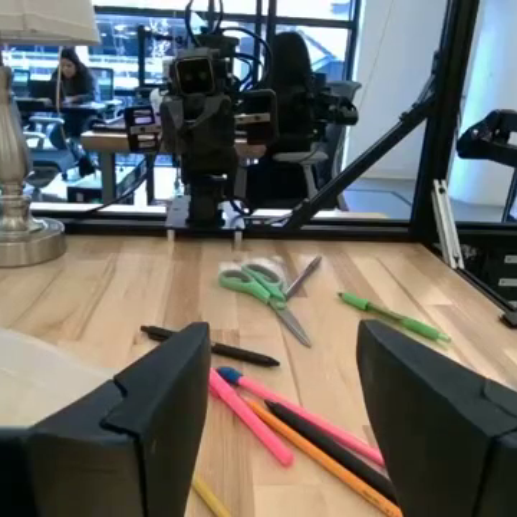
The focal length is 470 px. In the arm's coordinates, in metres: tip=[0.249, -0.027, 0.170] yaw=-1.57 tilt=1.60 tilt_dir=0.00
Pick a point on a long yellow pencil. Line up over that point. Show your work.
Long yellow pencil: pixel (371, 494)
Going straight down, the gripper lands: below the image
Offset right in the image ~ 0.078 m
Offset up in the image ~ 0.132 m
Image right, in the arm's axes = (cos(yaw), sin(yaw)) = (cos(-1.57), sin(-1.57)) = (0.001, -1.000)
Image up, in the arm's axes = (-sin(yaw), cos(yaw)) = (1.000, 0.001)
Move = offset right * image right + offset up * image up = 0.078 * (0.001, -1.000) + 0.132 * (1.000, 0.001) = (0.132, -0.078) m
New position = tip + move = (0.249, -0.027) + (0.132, -0.078) = (0.381, -0.105) m
Length of the move = sqrt(0.132**2 + (-0.078)**2) = 0.153 m
Lined up before moving (within 0.02 m)? 0.153 >= 0.02, so no
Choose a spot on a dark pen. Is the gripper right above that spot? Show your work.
Dark pen: pixel (150, 331)
Going straight down, the gripper lands: below the image
Offset right in the image ~ -0.097 m
Offset up in the image ~ 0.324 m
Image right, in the arm's axes = (cos(yaw), sin(yaw)) = (cos(-1.57), sin(-1.57)) = (0.001, -1.000)
Image up, in the arm's axes = (-sin(yaw), cos(yaw)) = (1.000, 0.001)
Move = offset right * image right + offset up * image up = -0.097 * (0.001, -1.000) + 0.324 * (1.000, 0.001) = (0.324, 0.097) m
New position = tip + move = (0.249, -0.027) + (0.324, 0.097) = (0.573, 0.070) m
Length of the move = sqrt(0.324**2 + 0.097**2) = 0.338 m
Lined up (within 0.02 m)? 0.338 >= 0.02, so no
